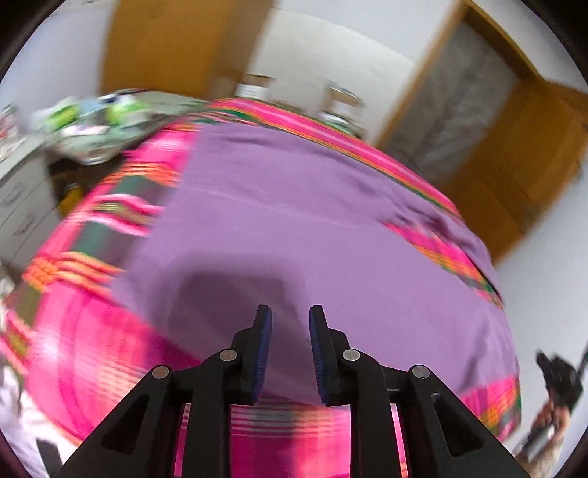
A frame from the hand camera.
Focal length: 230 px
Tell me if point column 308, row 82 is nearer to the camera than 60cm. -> No
